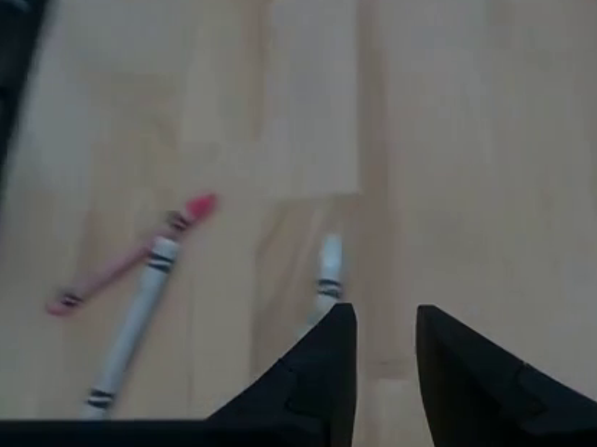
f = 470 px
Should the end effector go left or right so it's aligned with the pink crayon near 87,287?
left

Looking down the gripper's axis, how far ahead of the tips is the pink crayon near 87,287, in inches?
approximately 3.9 in

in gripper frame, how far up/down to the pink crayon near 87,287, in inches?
down: 1.6 in

